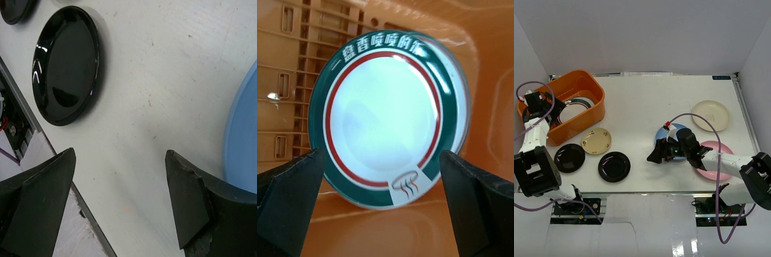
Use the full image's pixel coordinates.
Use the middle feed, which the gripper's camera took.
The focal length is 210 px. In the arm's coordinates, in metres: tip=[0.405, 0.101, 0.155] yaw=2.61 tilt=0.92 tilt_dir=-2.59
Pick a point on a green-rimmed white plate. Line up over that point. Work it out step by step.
Green-rimmed white plate: at (382, 117)
Where the gripper would land: (349, 141)
Error right in the image ≈ 0.034 m
Error up in the image ≈ 0.023 m
Image right, in the arm's axes = (cos(yaw), sin(yaw)) = (cos(2.61), sin(2.61)) = (-0.862, 0.507)
Image up, in the arm's axes = (-sin(yaw), cos(yaw)) = (-0.507, -0.862)
Move = error right × image right + error up × image up = 0.034 × (-0.862, 0.507) + 0.023 × (-0.507, -0.862) = (-0.041, -0.003) m
Target = tip + move = (0.405, 0.101) + (-0.041, -0.003) = (0.364, 0.098) m
Length of the move = √((-0.041)² + (-0.003)²) = 0.041 m
Lined up to begin with (within 0.02 m)? 0.041 ≥ 0.02, so no
